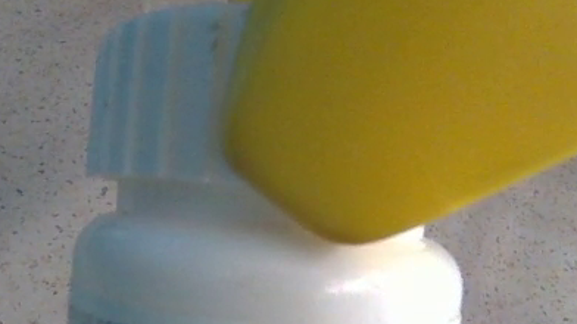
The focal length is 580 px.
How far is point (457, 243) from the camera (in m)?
0.370
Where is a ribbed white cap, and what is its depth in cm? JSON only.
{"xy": [164, 62], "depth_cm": 5.7}
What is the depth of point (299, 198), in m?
0.043
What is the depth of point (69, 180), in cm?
33.6
